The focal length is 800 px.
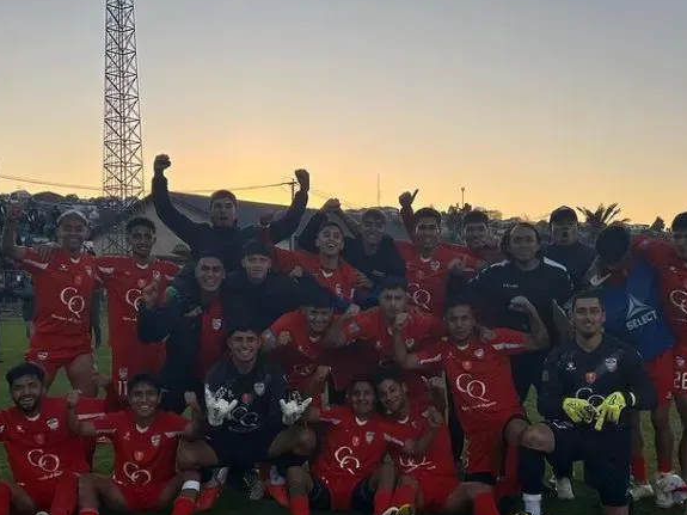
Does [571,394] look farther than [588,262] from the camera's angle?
No

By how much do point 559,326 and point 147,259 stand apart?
3597mm

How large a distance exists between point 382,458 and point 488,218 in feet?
8.52

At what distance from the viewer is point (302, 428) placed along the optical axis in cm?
557

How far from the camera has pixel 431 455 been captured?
5.41 metres

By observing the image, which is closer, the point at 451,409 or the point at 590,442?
the point at 590,442

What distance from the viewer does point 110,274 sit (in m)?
7.21

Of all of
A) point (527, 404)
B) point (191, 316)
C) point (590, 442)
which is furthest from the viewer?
point (527, 404)

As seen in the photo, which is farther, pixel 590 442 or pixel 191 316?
pixel 191 316

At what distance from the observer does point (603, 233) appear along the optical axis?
6036 mm

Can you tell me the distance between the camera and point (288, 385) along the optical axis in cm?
603

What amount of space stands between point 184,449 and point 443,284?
2584mm

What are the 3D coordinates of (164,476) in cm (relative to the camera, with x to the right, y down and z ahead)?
(-124, 151, 546)

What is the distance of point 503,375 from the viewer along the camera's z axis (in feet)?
18.9

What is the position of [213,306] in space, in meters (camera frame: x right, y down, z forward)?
(-1.03, 0.40, 6.38)

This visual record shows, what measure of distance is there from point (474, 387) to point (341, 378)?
3.77 feet

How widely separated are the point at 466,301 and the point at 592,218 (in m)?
8.16

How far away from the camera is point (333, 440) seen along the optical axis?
5.54 meters

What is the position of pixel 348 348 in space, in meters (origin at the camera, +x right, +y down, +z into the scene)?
(0.04, 0.72, 6.26)

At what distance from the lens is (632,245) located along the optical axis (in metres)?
6.19

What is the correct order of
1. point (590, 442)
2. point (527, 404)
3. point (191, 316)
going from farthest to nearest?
point (527, 404)
point (191, 316)
point (590, 442)

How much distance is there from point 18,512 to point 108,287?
8.10ft

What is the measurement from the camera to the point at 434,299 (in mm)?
6721
